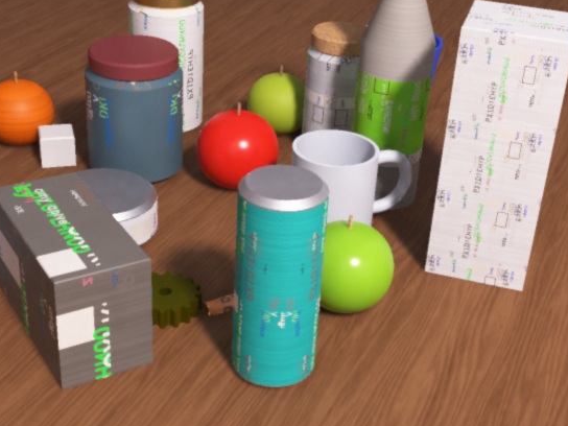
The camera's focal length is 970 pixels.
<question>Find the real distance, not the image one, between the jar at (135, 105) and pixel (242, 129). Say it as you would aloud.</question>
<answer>Nine centimetres</answer>
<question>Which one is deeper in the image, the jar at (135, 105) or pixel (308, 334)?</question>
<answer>The jar at (135, 105)</answer>
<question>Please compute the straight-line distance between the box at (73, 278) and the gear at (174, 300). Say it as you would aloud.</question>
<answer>Eleven centimetres</answer>
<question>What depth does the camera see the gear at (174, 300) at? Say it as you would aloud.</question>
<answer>Sixty-six centimetres</answer>
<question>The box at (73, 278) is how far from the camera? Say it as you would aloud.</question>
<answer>Fifty-six centimetres</answer>
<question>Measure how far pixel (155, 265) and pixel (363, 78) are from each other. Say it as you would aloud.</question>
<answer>Twenty-two centimetres</answer>
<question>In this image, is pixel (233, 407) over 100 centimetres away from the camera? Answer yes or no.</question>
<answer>No</answer>
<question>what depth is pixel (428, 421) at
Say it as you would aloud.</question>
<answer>Fifty-nine centimetres</answer>
